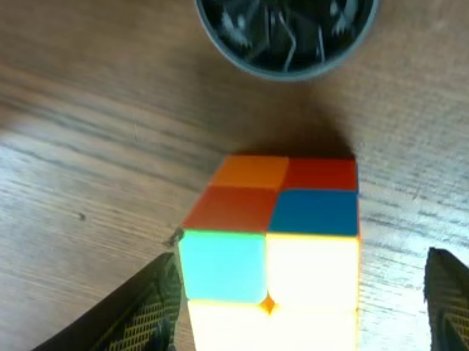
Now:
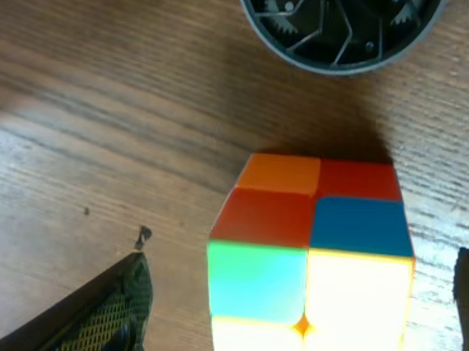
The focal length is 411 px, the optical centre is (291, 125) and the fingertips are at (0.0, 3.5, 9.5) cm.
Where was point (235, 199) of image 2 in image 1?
[208, 194]
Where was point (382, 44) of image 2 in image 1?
[324, 51]
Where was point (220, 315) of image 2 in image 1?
[196, 298]
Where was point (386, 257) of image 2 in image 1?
[336, 236]
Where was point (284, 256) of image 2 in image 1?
[249, 241]
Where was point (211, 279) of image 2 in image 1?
[184, 266]
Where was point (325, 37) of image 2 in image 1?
[273, 47]
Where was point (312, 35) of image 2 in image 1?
[262, 47]
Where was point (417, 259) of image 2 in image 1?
[385, 246]
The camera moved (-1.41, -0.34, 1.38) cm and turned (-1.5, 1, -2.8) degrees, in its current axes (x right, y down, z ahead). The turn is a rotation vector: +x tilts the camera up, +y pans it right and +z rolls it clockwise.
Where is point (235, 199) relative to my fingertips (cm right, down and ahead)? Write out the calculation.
Match in image 1: (208, 194)
Lens distortion: small
With the camera's turn undone = (208, 194) rotated by (1.5, -1, 2.8) degrees = (198, 179)
Disparity in x = 198 - 235 = -37 px
Pixels from centre = 198 - 291 = -93 px
Depth = (focal length * move right - pixels from centre * move ahead) / disparity = (411 * (-1.41) - (-93) * 1.38) / (-37) = (-579.51 - (-128.34)) / (-37) = -451.17 / (-37) = 12.2 cm
Right of the camera = (x - centre x) * depth / focal length = (235 - 291) * 12.2 / 411 = -1.7 cm
Down from the camera = (y - centre y) * depth / focal length = (199 - 125) * 12.2 / 411 = 2.2 cm
From the fingertips = (right, down, depth) - fingertips = (-1.7, 2.2, 12.2) - (0.0, 3.5, 9.5) = (-1.7, -1.3, 2.7) cm
Would closing now pinch that exact spot? no
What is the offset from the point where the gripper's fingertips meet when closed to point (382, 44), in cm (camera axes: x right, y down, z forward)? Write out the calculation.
Match in image 1: (324, 51)
Lens distortion: small
With the camera's turn undone = (324, 51) rotated by (1.5, -1, 2.8) degrees = (321, 41)
Disparity in x = 321 - 382 = -61 px
Pixels from centre = 321 - 291 = 30 px
Depth = (focal length * move right - pixels from centre * move ahead) / disparity = (411 * (-1.41) - 30 * 1.38) / (-61) = (-579.51 - 41.4) / (-61) = -620.91 / (-61) = 10.2 cm
Right of the camera = (x - centre x) * depth / focal length = (382 - 291) * 10.2 / 411 = 2.3 cm
Down from the camera = (y - centre y) * depth / focal length = (44 - 125) * 10.2 / 411 = -2.0 cm
From the fingertips = (right, down, depth) - fingertips = (2.3, -2.0, 10.2) - (0.0, 3.5, 9.5) = (2.3, -5.5, 0.7) cm
Would closing now pinch that exact spot? no
